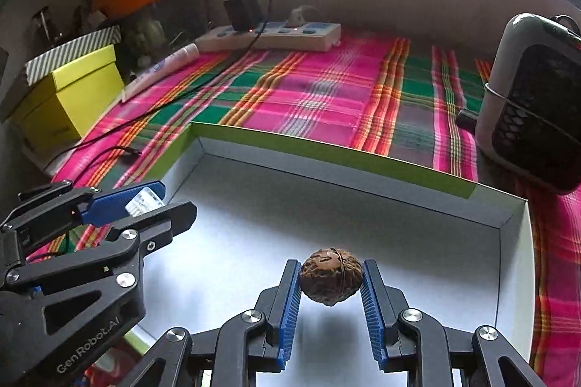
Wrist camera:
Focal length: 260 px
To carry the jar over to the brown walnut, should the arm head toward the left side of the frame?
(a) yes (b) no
b

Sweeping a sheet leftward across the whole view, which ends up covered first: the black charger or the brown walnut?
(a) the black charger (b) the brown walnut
b

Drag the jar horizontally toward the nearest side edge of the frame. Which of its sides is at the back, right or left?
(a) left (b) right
b

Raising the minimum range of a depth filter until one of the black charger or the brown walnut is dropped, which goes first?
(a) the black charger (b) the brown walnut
b

